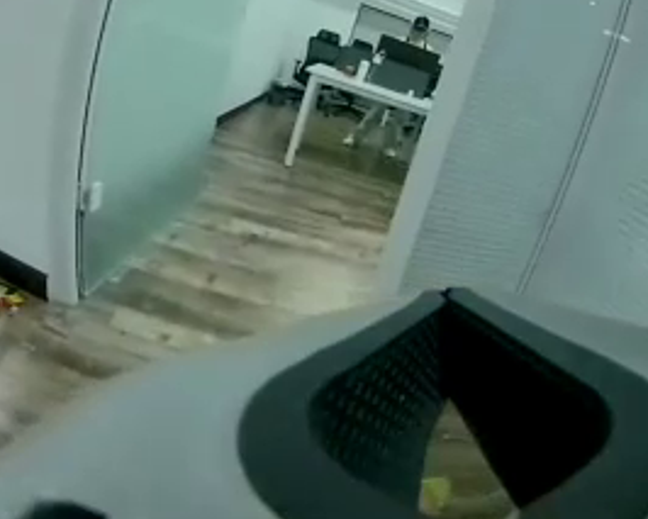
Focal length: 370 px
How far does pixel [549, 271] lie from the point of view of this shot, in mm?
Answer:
976 mm
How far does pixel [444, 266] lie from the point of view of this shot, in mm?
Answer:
1063 mm
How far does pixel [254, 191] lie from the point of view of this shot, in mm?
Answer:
2342 mm
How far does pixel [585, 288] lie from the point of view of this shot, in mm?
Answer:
819 mm
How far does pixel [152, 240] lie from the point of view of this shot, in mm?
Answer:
1614 mm
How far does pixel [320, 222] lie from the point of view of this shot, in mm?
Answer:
2180 mm
